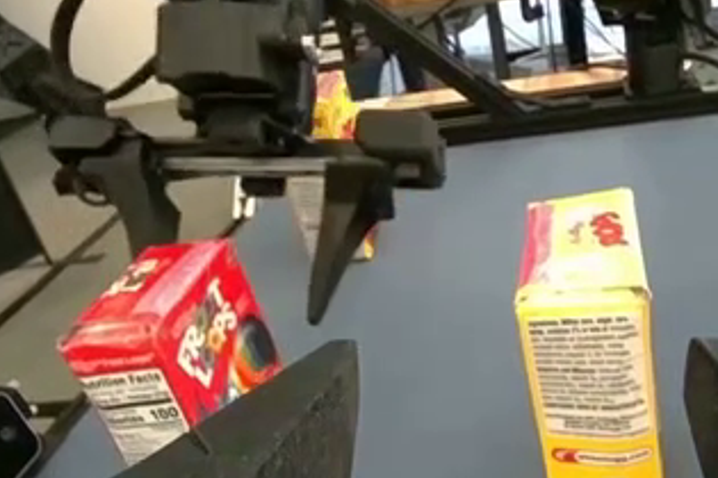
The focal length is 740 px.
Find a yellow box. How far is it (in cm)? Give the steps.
Location: (591, 374)
Endpoints: (529, 381), (653, 371)
Span in the image = √((653 − 529)² + (381 − 371)²) = 124 px
True span ≈ 4.1 cm
Depth = focal length × true span / span in the image = 740 × 4.1 / 124 = 24.5 cm
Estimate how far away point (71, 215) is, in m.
3.239
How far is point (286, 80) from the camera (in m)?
0.342
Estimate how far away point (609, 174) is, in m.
0.594
